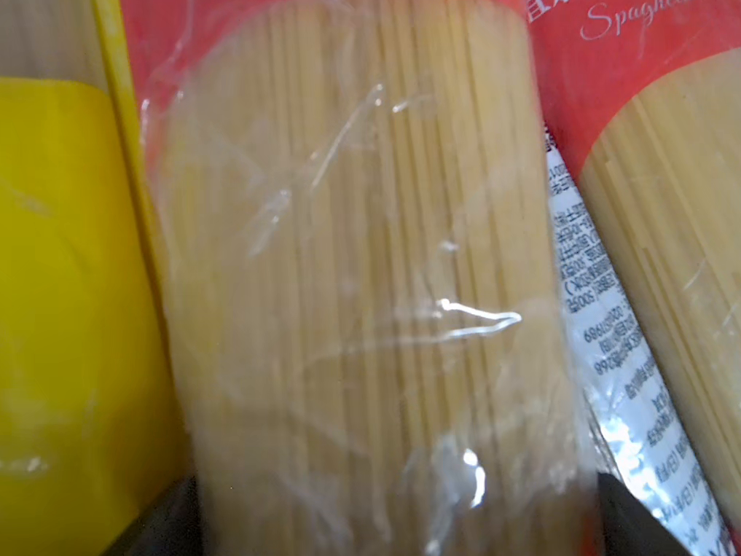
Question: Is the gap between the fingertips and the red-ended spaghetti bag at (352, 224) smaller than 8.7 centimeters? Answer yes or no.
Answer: Yes.

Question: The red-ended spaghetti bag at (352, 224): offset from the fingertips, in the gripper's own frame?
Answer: Left: 0.6 centimeters; up: 5.5 centimeters; forward: 0.7 centimeters.

